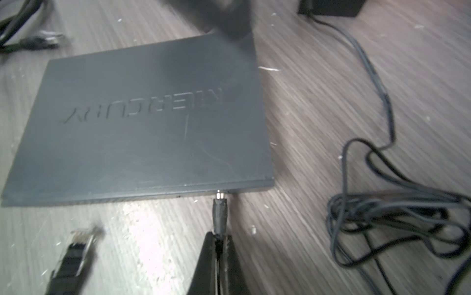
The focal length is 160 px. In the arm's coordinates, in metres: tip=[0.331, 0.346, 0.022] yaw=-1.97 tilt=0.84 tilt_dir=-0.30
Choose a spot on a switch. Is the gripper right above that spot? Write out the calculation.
Switch: pixel (142, 122)
Spot straight below the gripper: (225, 241)
Gap right in the image ≈ -0.056 m
Gap up in the image ≈ 0.072 m
Image right, in the arm's axes = (cos(yaw), sin(yaw)) = (cos(-1.97), sin(-1.97)) = (-0.389, -0.921)
Image up, in the arm's axes = (-sin(yaw), cos(yaw)) = (0.921, -0.389)
Move = gap right * image right + gap up * image up = -0.056 * (-0.389, -0.921) + 0.072 * (0.921, -0.389) = (0.088, 0.024) m
New position = tip + move = (0.331, 0.346) + (0.088, 0.024) = (0.419, 0.370) m
Distance to move = sqrt(0.088^2 + 0.024^2) = 0.091 m
Lined up (within 0.02 m)? 0.091 >= 0.02, so no
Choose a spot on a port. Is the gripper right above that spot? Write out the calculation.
Port: pixel (229, 191)
Spot straight below the gripper: (225, 241)
Gap right in the image ≈ 0.005 m
Gap up in the image ≈ 0.025 m
Image right, in the arm's axes = (cos(yaw), sin(yaw)) = (cos(-1.97), sin(-1.97)) = (-0.389, -0.921)
Image up, in the arm's axes = (-sin(yaw), cos(yaw)) = (0.921, -0.389)
Move = gap right * image right + gap up * image up = 0.005 * (-0.389, -0.921) + 0.025 * (0.921, -0.389) = (0.021, -0.014) m
New position = tip + move = (0.331, 0.346) + (0.021, -0.014) = (0.352, 0.332) m
Distance to move = sqrt(0.021^2 + (-0.014)^2) = 0.025 m
Lined up (within 0.02 m)? 0.025 >= 0.02, so no
